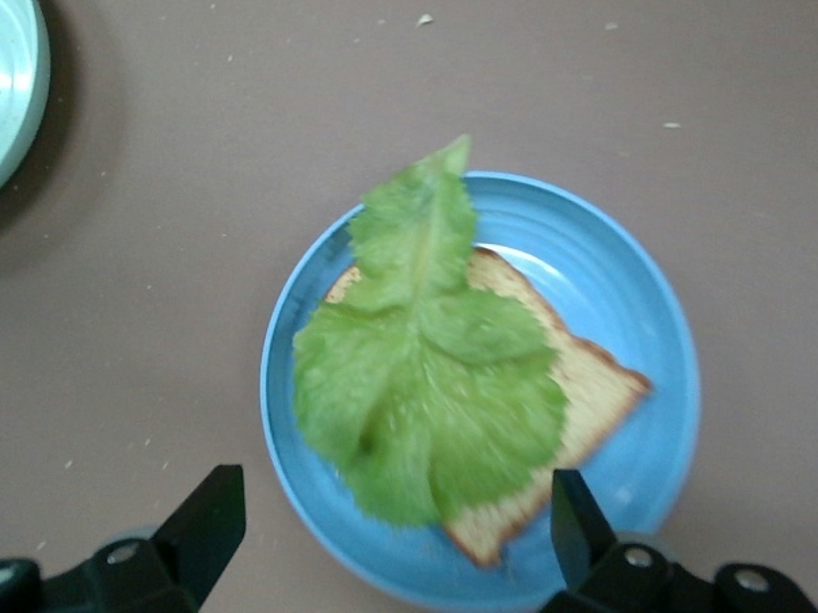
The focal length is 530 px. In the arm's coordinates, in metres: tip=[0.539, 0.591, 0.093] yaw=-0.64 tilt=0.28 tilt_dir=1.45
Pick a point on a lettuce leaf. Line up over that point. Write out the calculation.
Lettuce leaf: pixel (426, 396)
Going straight down, the gripper lands at: (433, 445)
Error right in the image ≈ -0.003 m
Error up in the image ≈ 0.021 m
Image right, in the arm's axes = (cos(yaw), sin(yaw)) = (cos(-0.64), sin(-0.64)) = (0.802, -0.597)
Image up, in the arm's axes = (-sin(yaw), cos(yaw)) = (0.597, 0.802)
Move = error right × image right + error up × image up = -0.003 × (0.802, -0.597) + 0.021 × (0.597, 0.802) = (0.010, 0.019) m
New position = tip + move = (0.539, 0.591) + (0.010, 0.019) = (0.549, 0.610) m
Distance to move = √(0.010² + 0.019²) = 0.021 m
Lined up already (within 0.02 m)? 0.021 ≥ 0.02, so no
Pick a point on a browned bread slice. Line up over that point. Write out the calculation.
Browned bread slice: pixel (604, 389)
Going straight down, the gripper lands at: (433, 445)
Error right in the image ≈ 0.075 m
Error up in the image ≈ 0.023 m
Image right, in the arm's axes = (cos(yaw), sin(yaw)) = (cos(-0.64), sin(-0.64)) = (0.802, -0.597)
Image up, in the arm's axes = (-sin(yaw), cos(yaw)) = (0.597, 0.802)
Move = error right × image right + error up × image up = 0.075 × (0.802, -0.597) + 0.023 × (0.597, 0.802) = (0.074, -0.026) m
New position = tip + move = (0.539, 0.591) + (0.074, -0.026) = (0.613, 0.565) m
Distance to move = √(0.074² + (-0.026)²) = 0.078 m
Lined up already (within 0.02 m)? 0.078 ≥ 0.02, so no
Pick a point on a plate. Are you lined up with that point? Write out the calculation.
Plate: pixel (607, 288)
Going straight down, the gripper lands at: (433, 445)
Error right in the image ≈ 0.080 m
Error up in the image ≈ 0.070 m
Image right, in the arm's axes = (cos(yaw), sin(yaw)) = (cos(-0.64), sin(-0.64)) = (0.802, -0.597)
Image up, in the arm's axes = (-sin(yaw), cos(yaw)) = (0.597, 0.802)
Move = error right × image right + error up × image up = 0.080 × (0.802, -0.597) + 0.070 × (0.597, 0.802) = (0.106, 0.008) m
New position = tip + move = (0.539, 0.591) + (0.106, 0.008) = (0.645, 0.599) m
Distance to move = √(0.106² + 0.008²) = 0.106 m
Lined up (within 0.02 m)? 0.106 ≥ 0.02, so no
